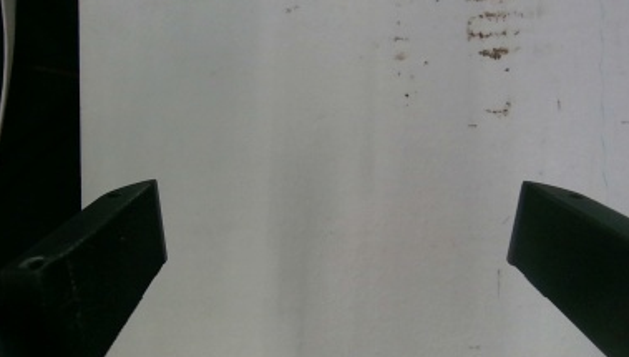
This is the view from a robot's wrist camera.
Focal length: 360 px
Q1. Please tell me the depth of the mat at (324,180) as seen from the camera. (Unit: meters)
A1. approximately 0.206 m

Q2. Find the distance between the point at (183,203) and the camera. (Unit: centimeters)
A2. approximately 20.3 cm

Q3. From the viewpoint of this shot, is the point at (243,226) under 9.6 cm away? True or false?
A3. false

